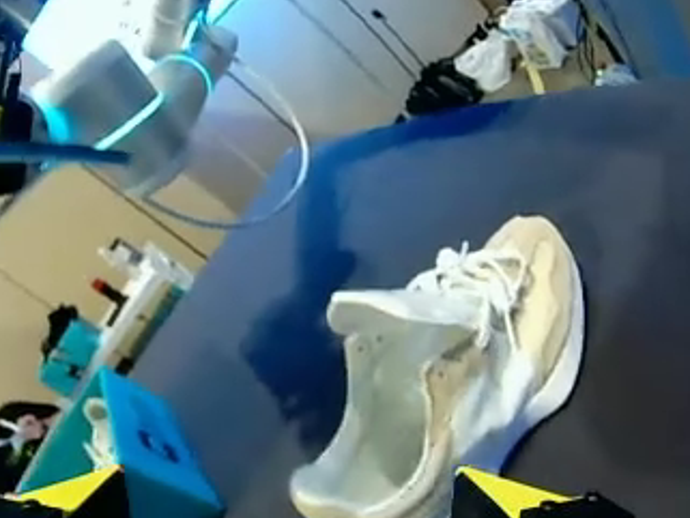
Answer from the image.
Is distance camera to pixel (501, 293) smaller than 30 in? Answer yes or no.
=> yes
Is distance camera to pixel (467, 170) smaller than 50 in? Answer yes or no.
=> yes
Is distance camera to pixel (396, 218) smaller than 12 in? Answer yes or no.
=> no
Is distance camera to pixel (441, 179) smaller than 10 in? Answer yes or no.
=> no
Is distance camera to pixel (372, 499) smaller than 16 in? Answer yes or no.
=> yes
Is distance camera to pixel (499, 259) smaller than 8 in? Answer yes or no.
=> no
